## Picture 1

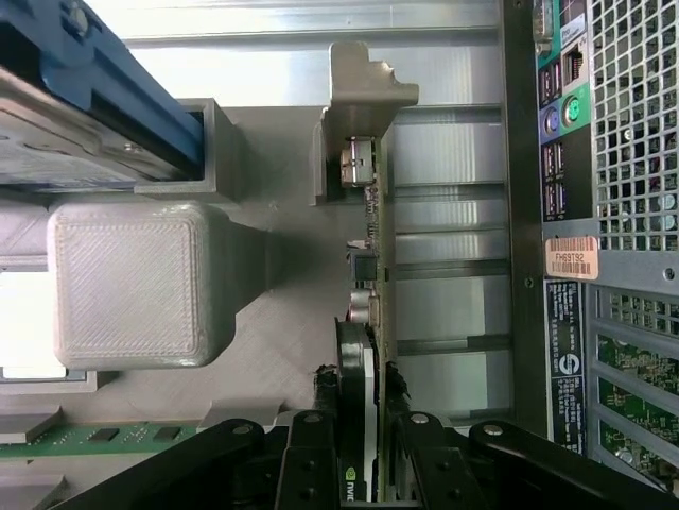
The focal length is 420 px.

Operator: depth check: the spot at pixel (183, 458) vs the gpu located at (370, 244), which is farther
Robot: The gpu located at (370, 244)
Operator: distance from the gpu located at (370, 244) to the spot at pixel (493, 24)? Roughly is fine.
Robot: 151 millimeters
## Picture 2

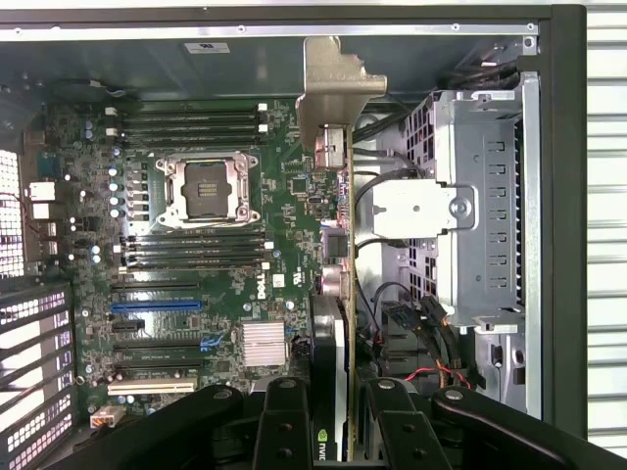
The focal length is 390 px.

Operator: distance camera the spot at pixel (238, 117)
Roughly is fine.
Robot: 386 millimeters
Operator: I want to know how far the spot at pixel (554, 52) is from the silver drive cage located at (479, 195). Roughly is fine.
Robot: 112 millimeters
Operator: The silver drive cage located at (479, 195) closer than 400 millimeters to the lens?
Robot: Yep
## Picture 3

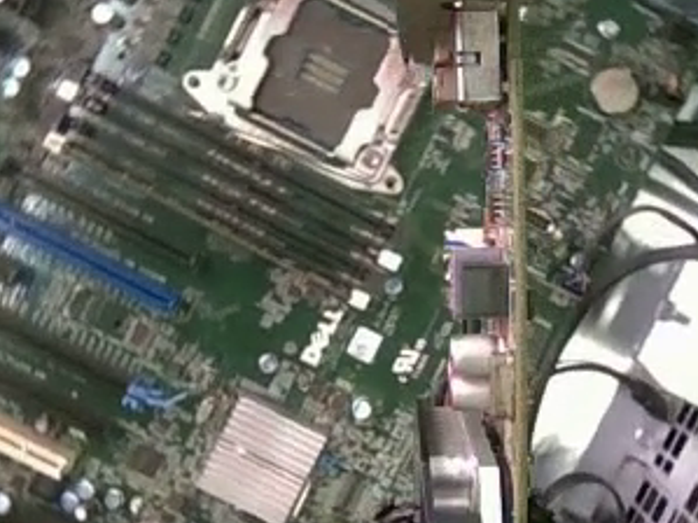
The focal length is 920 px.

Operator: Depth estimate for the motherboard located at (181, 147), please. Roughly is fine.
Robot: 396 millimeters
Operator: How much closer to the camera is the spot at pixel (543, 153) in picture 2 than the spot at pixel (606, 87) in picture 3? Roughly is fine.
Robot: 134 millimeters
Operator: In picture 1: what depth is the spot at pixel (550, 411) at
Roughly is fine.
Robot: 205 millimeters
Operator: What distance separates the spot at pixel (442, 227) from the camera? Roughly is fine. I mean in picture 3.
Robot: 393 millimeters
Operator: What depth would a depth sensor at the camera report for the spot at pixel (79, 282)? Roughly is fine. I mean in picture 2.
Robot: 390 millimeters
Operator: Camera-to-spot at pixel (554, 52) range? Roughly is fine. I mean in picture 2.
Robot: 250 millimeters
